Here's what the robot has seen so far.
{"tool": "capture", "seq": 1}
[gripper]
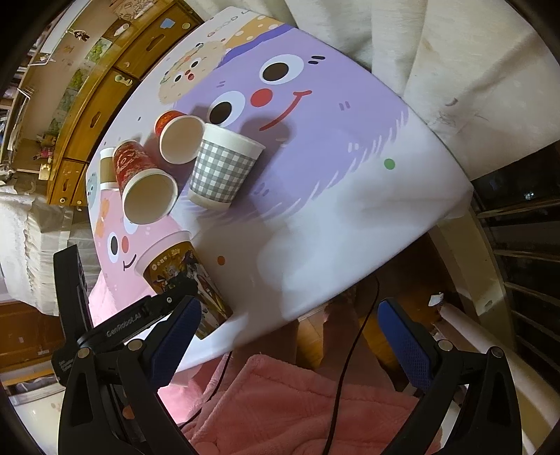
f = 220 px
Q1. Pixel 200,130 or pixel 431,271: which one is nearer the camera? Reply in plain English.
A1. It's pixel 200,130.

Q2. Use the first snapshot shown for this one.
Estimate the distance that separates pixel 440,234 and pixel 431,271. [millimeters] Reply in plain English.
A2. 339 millimetres or so.

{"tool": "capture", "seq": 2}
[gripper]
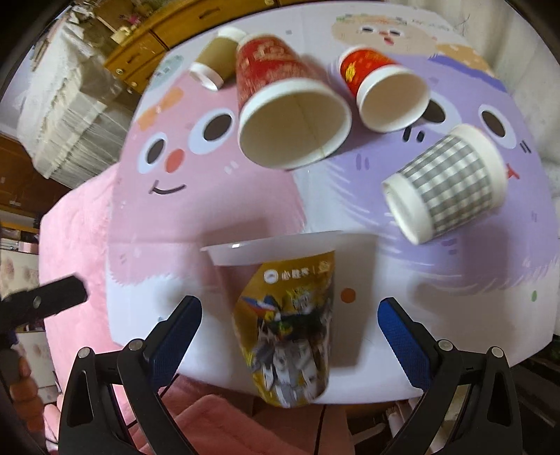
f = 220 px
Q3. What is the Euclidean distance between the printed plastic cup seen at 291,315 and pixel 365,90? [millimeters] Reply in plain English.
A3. My estimate is 173 millimetres.

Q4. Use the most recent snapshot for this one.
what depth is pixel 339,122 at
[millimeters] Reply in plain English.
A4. It's roughly 152 millimetres from the lens.

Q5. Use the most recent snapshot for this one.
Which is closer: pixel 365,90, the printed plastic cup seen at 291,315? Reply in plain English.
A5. The printed plastic cup seen at 291,315 is in front.

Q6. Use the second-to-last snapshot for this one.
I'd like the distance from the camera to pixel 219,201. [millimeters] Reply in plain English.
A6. I'd say 226 millimetres.

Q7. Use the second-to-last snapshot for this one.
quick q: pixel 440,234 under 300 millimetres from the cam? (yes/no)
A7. No.

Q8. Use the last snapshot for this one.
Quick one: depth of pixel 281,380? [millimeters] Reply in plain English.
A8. Around 117 millimetres.

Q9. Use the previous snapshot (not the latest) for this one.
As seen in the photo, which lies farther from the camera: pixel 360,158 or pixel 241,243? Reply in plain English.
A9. It's pixel 241,243.

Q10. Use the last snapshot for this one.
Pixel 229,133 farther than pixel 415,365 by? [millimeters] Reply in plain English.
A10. Something like 160 millimetres.

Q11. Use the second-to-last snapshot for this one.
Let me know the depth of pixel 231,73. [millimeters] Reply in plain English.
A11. Around 272 millimetres.

